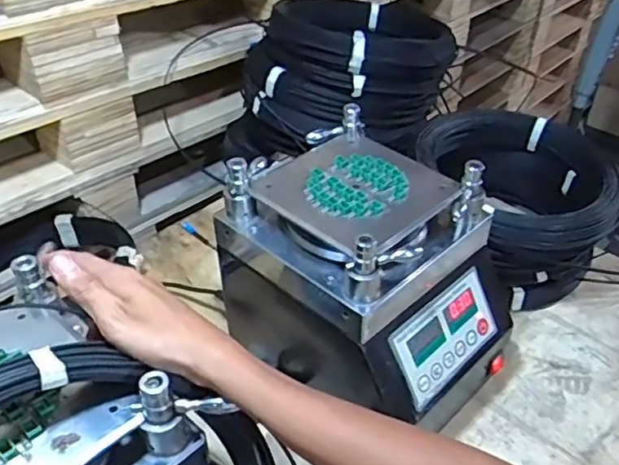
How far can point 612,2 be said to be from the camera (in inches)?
66.91

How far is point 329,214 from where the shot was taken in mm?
623

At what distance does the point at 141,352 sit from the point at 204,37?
0.798m

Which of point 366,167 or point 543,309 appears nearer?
point 366,167

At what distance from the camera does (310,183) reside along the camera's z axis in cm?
65.6

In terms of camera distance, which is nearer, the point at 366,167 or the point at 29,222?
the point at 366,167

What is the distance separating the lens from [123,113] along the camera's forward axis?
1.029m

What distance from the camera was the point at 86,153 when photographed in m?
1.008

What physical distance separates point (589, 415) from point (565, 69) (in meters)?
1.966

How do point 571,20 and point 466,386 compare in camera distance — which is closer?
point 466,386

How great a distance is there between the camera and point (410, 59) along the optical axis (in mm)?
905

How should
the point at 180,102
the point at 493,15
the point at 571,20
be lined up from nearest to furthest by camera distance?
the point at 180,102, the point at 493,15, the point at 571,20

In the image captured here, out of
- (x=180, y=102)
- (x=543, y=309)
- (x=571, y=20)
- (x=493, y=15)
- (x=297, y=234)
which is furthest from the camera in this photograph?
(x=571, y=20)

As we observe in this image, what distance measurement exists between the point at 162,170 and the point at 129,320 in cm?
71.7

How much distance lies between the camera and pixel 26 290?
534mm

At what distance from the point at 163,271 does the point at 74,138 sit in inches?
9.43

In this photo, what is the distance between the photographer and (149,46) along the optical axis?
3.562 feet

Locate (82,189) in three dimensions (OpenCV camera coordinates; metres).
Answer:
(-0.356, -0.066, 1.023)

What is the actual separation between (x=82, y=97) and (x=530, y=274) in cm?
70.1

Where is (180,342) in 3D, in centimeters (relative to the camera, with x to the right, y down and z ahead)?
(-8.8, 7.6, 43.5)

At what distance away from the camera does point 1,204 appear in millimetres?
945

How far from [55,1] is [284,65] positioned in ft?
1.038

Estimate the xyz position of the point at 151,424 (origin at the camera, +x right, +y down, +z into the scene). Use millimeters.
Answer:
(-110, 135, 440)
